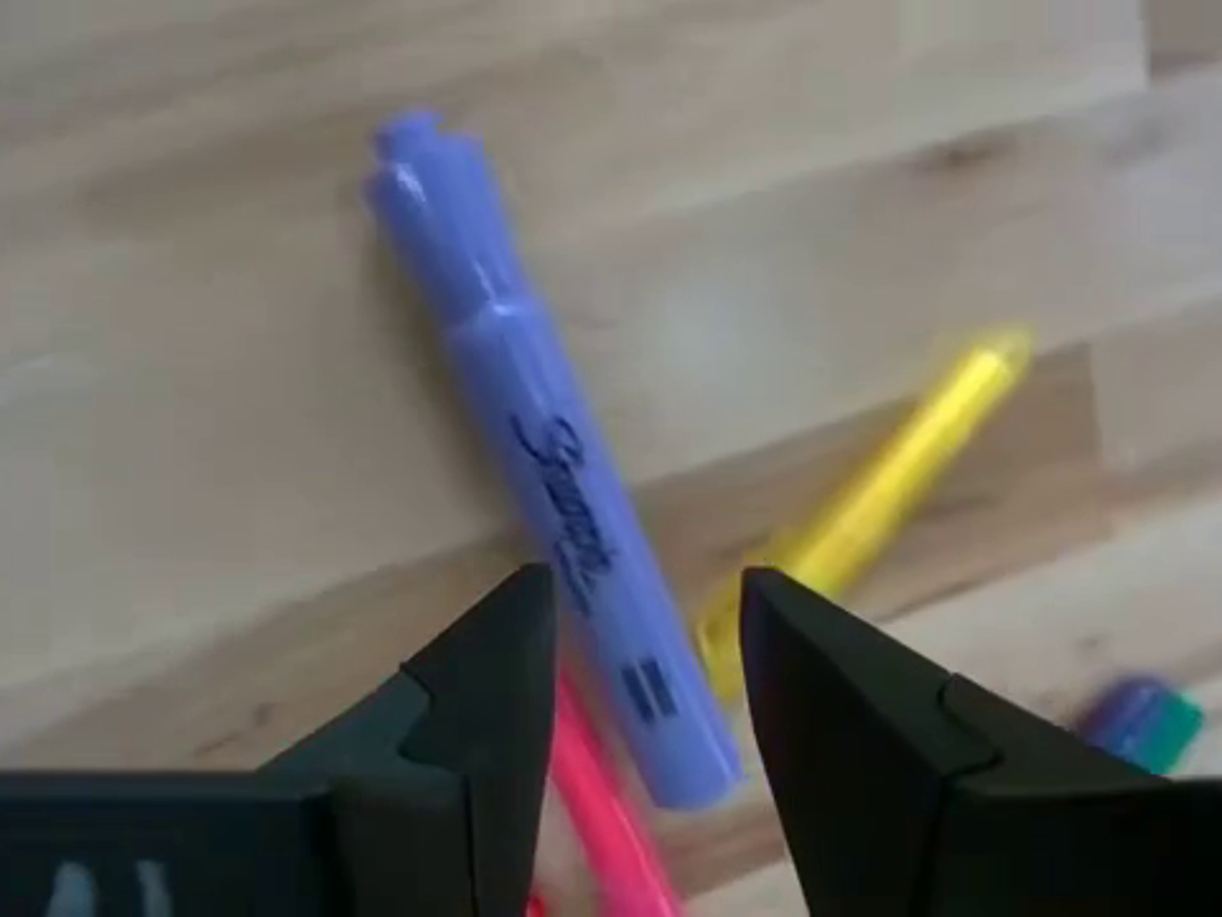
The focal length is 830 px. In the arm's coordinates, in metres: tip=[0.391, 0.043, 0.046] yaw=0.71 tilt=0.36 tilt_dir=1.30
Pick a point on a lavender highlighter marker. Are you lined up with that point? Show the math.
Lavender highlighter marker: at (543, 472)
Spot straight below the gripper: (606, 564)
Gap right in the image ~ -0.010 m
Gap up in the image ~ 0.016 m
Image right, in the arm's axes = (cos(yaw), sin(yaw)) = (cos(0.71), sin(0.71)) = (0.758, 0.652)
Image up, in the arm's axes = (-sin(yaw), cos(yaw)) = (-0.652, 0.758)
Move = gap right * image right + gap up * image up = -0.010 * (0.758, 0.652) + 0.016 * (-0.652, 0.758) = (-0.018, 0.006) m
Target = tip + move = (0.391, 0.043) + (-0.018, 0.006) = (0.373, 0.049) m
Distance to move = sqrt((-0.018)**2 + 0.006**2) = 0.019 m
Lined up (within 0.02 m)? 0.019 < 0.02, so yes
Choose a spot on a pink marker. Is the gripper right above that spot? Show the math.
Pink marker: at (594, 803)
Spot straight below the gripper: (606, 564)
Gap right in the image ~ 0.002 m
Gap up in the image ~ -0.049 m
Image right, in the arm's axes = (cos(yaw), sin(yaw)) = (cos(0.71), sin(0.71)) = (0.758, 0.652)
Image up, in the arm's axes = (-sin(yaw), cos(yaw)) = (-0.652, 0.758)
Move = gap right * image right + gap up * image up = 0.002 * (0.758, 0.652) + (-0.049) * (-0.652, 0.758) = (0.033, -0.036) m
Target = tip + move = (0.391, 0.043) + (0.033, -0.036) = (0.424, 0.007) m
Distance to move = sqrt(0.033**2 + (-0.036)**2) = 0.049 m
Lined up (within 0.02 m)? 0.049 >= 0.02, so no
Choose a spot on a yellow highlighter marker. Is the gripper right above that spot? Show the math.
Yellow highlighter marker: at (887, 482)
Spot straight below the gripper: (606, 564)
Gap right in the image ~ 0.055 m
Gap up in the image ~ 0.010 m
Image right, in the arm's axes = (cos(yaw), sin(yaw)) = (cos(0.71), sin(0.71)) = (0.758, 0.652)
Image up, in the arm's axes = (-sin(yaw), cos(yaw)) = (-0.652, 0.758)
Move = gap right * image right + gap up * image up = 0.055 * (0.758, 0.652) + 0.010 * (-0.652, 0.758) = (0.035, 0.043) m
Target = tip + move = (0.391, 0.043) + (0.035, 0.043) = (0.426, 0.086) m
Distance to move = sqrt(0.035**2 + 0.043**2) = 0.055 m
Lined up (within 0.02 m)? 0.055 >= 0.02, so no
